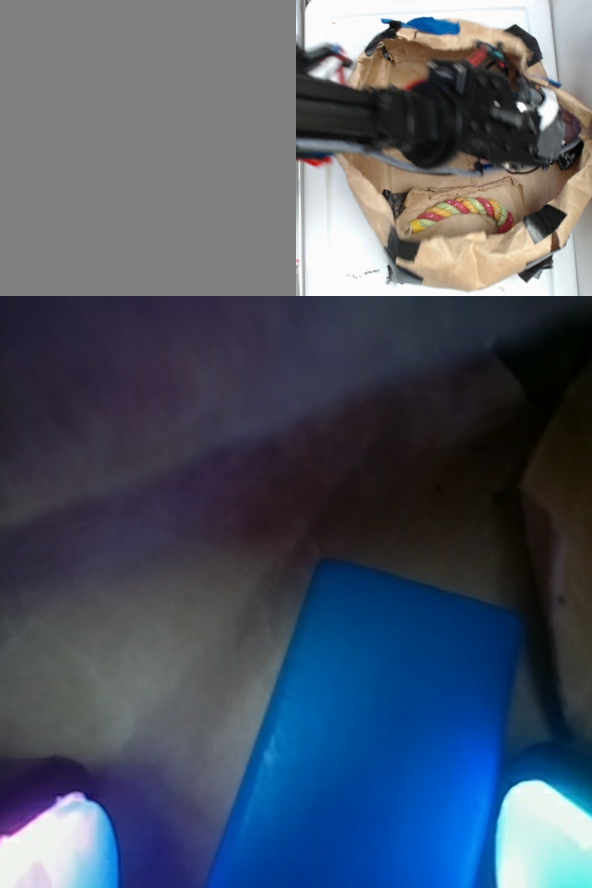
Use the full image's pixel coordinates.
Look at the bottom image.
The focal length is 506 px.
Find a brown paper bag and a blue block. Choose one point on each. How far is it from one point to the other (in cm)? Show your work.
Brown paper bag: pixel (131, 627), depth ≈ 7.3 cm
Blue block: pixel (359, 778), depth ≈ 6.0 cm
Difference across the image ≈ 3.6 cm
Depth difference = 7.3 - 6.0 = 1.3 cm
Distance = sqrt(difference across the image^2 + depth difference^2) = sqrt(3.6^2 + 1.3^2) = 3.8 cm
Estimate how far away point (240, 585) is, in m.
0.078
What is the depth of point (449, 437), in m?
0.087
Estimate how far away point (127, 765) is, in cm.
7.2
